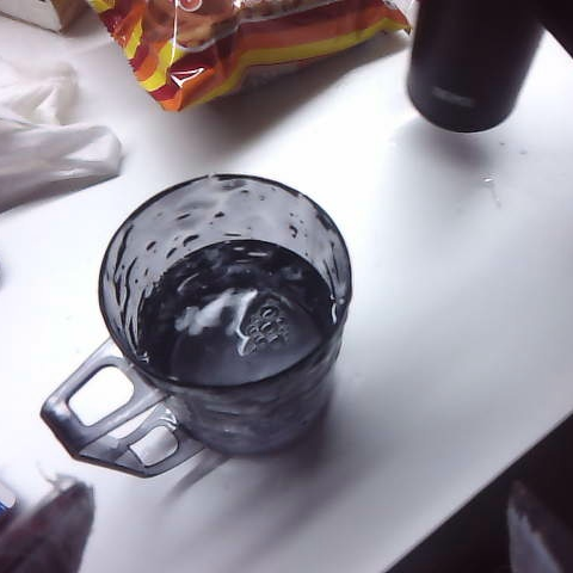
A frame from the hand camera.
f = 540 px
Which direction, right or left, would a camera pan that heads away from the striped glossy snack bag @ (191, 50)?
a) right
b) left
a
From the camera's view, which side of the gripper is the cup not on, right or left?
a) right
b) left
a
